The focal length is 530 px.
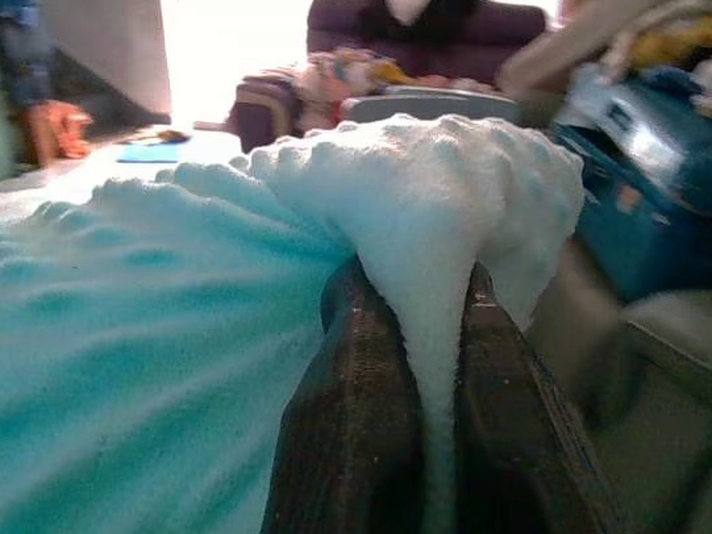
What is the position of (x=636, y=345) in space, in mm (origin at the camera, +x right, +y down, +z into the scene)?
(413, 115, 787)

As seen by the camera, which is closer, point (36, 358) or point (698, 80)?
point (36, 358)

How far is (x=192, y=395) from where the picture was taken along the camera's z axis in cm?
9.5

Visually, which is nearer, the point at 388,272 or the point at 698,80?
the point at 388,272

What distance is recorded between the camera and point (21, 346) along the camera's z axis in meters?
0.10

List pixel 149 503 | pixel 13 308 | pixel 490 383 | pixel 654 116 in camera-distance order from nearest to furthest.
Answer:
pixel 490 383 < pixel 149 503 < pixel 13 308 < pixel 654 116

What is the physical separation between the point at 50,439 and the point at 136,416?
0.042ft

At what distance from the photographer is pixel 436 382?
0.07 meters

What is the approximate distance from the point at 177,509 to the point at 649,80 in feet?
3.91

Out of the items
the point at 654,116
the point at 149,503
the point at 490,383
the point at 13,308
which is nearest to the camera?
the point at 490,383

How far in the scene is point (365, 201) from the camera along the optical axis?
0.10 m

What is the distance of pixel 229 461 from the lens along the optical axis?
0.289 ft

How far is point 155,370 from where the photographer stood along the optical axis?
9.8cm

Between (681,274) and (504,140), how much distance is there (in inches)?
33.11

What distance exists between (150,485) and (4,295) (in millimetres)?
61

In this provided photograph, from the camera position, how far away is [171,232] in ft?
0.43

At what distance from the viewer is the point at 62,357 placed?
3.85 inches

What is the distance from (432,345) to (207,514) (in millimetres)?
44

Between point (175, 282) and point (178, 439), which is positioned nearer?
point (178, 439)

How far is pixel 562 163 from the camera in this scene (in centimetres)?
14.5

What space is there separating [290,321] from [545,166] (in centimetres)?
8.0

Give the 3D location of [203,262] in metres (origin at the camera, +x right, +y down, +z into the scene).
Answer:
(-0.033, -0.001, 0.118)

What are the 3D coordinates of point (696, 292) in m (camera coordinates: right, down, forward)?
(0.501, 0.038, 0.780)
